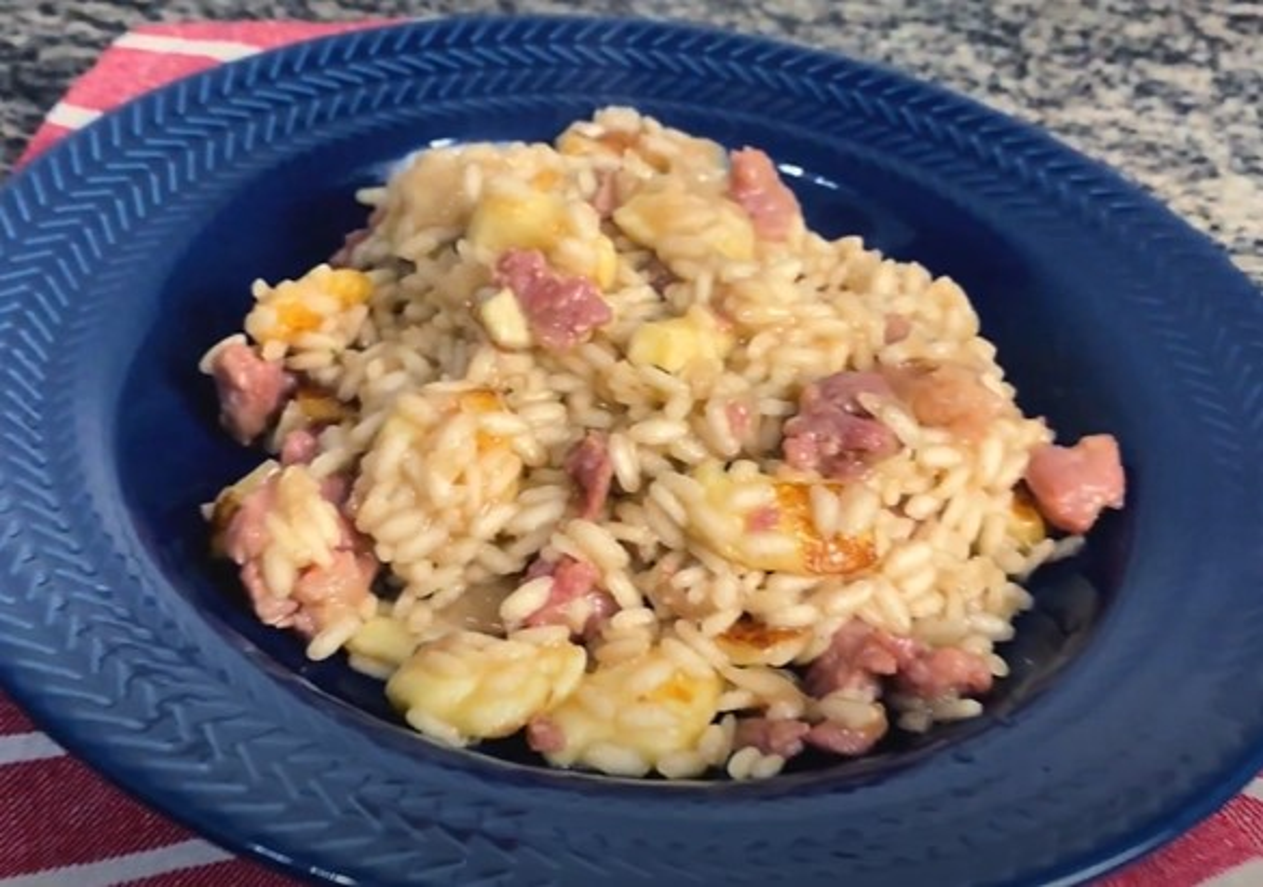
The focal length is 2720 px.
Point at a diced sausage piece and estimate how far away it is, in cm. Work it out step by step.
Position in the image: (838, 428)
Edge pixels: (802, 469), (884, 378)
Apparent span = sqrt((884 - 802)^2 + (469 - 378)^2) = 122 px
Physical span ≈ 2.4 cm
Distance = focal length * physical span / apparent span = 2720 * 2.4 / 122 = 53.5 cm
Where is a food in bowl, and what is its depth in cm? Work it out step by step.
Position in the image: (642, 465)
Edge pixels: (208, 367), (1076, 542)
Apparent span = sqrt((1076 - 208)^2 + (542 - 367)^2) = 885 px
Physical span ≈ 17.6 cm
Distance = focal length * physical span / apparent span = 2720 * 17.6 / 885 = 54.1 cm
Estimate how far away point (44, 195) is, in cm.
58.4
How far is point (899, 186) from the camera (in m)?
0.641
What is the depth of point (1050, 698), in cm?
50.4
